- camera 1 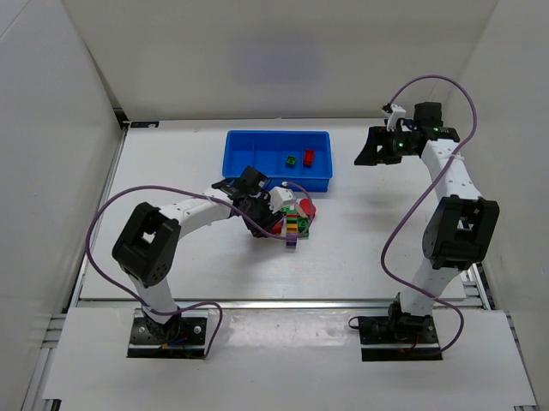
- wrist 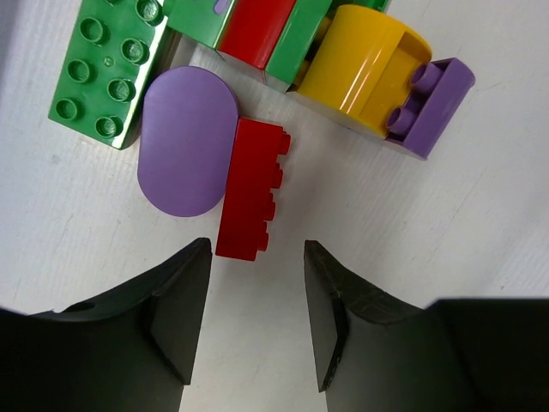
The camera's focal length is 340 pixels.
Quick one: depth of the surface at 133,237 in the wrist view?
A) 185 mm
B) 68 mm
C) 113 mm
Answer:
A)
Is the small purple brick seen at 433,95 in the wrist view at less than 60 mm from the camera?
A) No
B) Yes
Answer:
A)
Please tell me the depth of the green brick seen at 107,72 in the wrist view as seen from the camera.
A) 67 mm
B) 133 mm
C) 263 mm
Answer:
B)
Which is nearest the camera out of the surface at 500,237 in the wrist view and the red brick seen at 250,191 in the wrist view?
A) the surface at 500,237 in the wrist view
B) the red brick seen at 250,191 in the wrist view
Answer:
B)
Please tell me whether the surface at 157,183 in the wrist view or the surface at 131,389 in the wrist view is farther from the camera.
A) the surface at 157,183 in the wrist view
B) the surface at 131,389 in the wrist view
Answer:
A)
